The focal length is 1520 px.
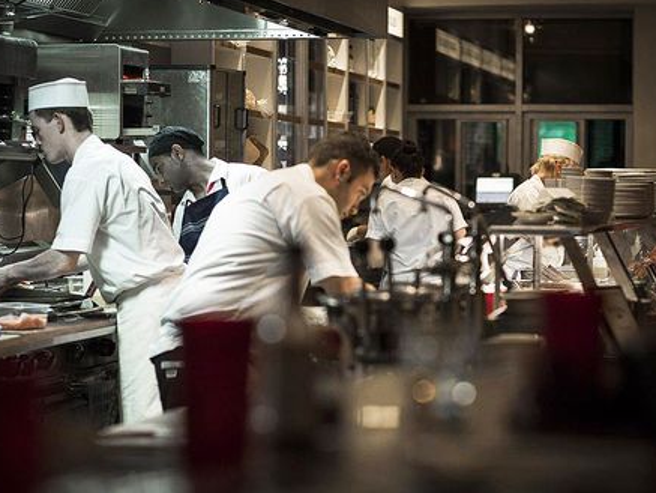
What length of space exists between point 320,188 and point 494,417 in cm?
163

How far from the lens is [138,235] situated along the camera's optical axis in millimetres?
5024

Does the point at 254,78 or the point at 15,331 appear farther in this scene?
the point at 254,78

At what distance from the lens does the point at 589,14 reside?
14575 millimetres

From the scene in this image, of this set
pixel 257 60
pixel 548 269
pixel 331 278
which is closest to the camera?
pixel 331 278

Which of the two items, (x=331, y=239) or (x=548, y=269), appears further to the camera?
(x=548, y=269)

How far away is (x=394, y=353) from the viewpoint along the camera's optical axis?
242cm

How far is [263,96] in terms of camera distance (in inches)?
371

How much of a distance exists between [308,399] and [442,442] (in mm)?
190

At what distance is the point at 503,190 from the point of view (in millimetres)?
13379

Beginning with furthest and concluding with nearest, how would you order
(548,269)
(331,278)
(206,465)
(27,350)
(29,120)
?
(548,269) → (29,120) → (27,350) → (331,278) → (206,465)

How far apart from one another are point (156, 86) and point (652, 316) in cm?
247

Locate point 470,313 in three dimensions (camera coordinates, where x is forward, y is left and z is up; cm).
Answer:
(306, -29, -13)

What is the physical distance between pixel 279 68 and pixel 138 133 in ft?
12.3

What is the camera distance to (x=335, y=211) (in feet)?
12.1

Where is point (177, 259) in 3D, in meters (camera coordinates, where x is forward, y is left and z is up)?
(5.14, 0.51, -0.04)

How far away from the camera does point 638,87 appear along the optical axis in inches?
569

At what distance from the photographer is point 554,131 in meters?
14.8

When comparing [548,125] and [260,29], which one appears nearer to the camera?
[260,29]

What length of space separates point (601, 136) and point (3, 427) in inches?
533

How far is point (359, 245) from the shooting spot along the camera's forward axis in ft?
10.4

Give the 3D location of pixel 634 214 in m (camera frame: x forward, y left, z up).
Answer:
(5.18, -1.04, 0.11)

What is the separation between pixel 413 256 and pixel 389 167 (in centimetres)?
76
